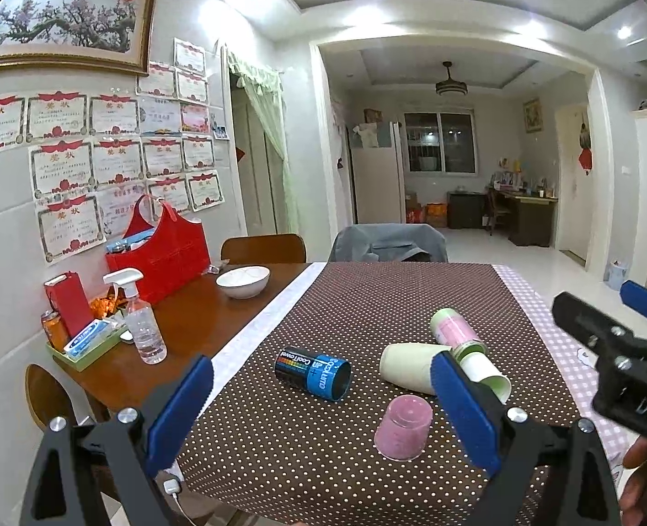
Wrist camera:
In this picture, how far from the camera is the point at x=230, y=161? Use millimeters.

1641 mm

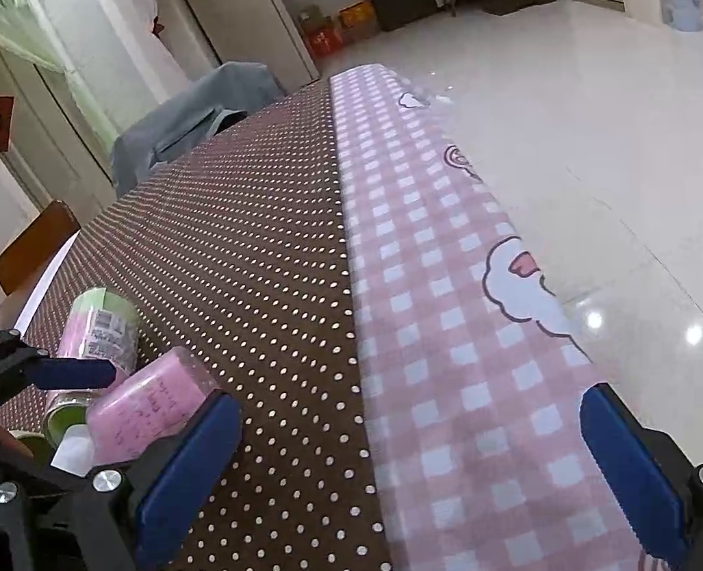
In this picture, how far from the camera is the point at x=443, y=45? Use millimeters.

2859 mm

